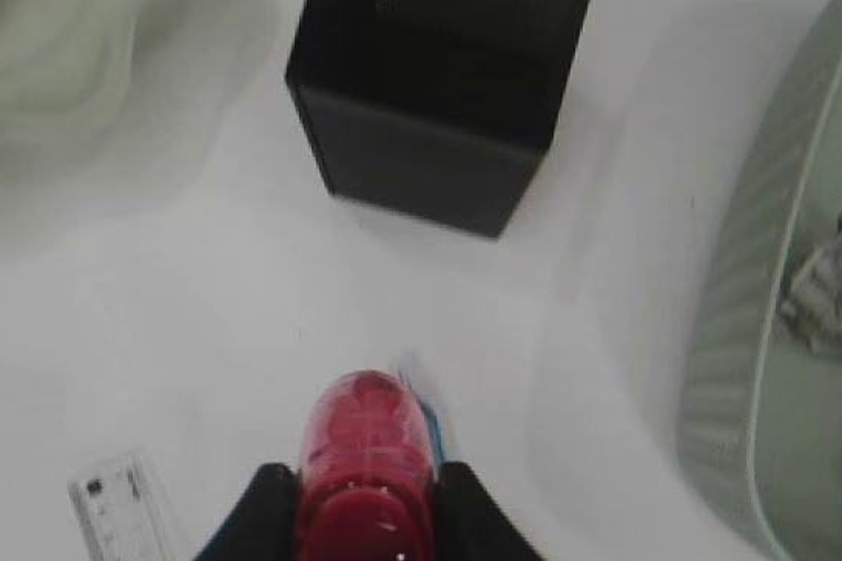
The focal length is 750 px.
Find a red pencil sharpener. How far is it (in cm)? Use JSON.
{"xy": [363, 526], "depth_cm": 10.2}
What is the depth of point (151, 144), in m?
0.314
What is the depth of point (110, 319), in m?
0.308
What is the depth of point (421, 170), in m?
0.235
